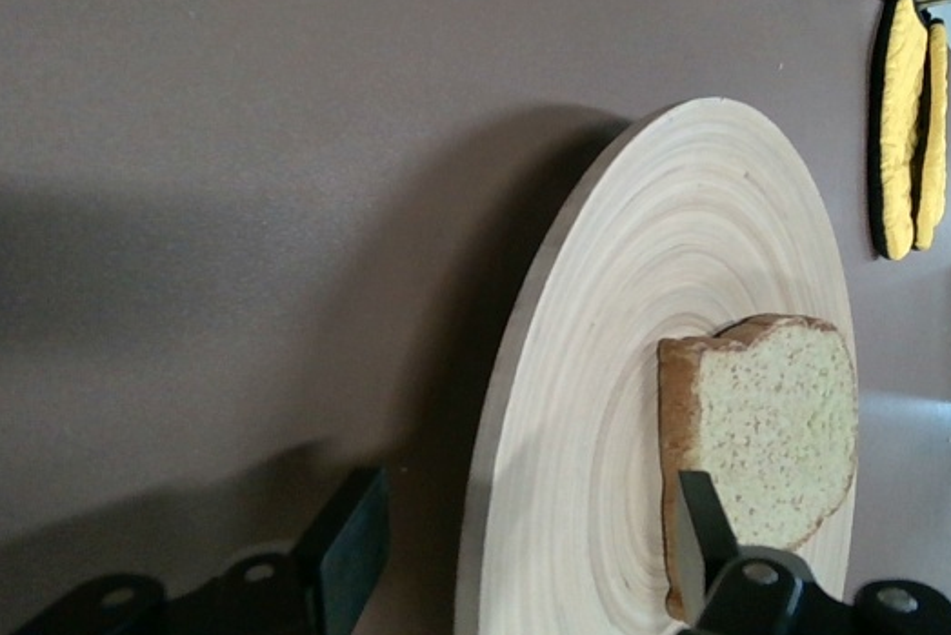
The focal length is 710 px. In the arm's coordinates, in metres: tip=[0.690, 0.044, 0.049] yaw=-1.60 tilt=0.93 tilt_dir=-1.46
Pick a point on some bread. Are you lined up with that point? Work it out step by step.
Bread: at (759, 399)
Where the gripper would land if lowered vertically: (498, 519)
Offset right in the picture ~ 0.174 m
Offset up in the picture ~ 0.003 m
Picture right, in the arm's axes = (cos(yaw), sin(yaw)) = (cos(-1.60), sin(-1.60)) = (-0.029, -1.000)
Picture up, in the arm's axes = (-sin(yaw), cos(yaw)) = (1.000, -0.029)
Move = offset right * picture right + offset up * picture up = 0.174 * (-0.029, -1.000) + 0.003 * (1.000, -0.029) = (-0.002, -0.174) m
Target = tip + move = (0.690, 0.044) + (-0.002, -0.174) = (0.688, -0.130) m
Distance to move = sqrt((-0.002)**2 + (-0.174)**2) = 0.174 m
Lined up (within 0.02 m)? 0.174 >= 0.02, so no
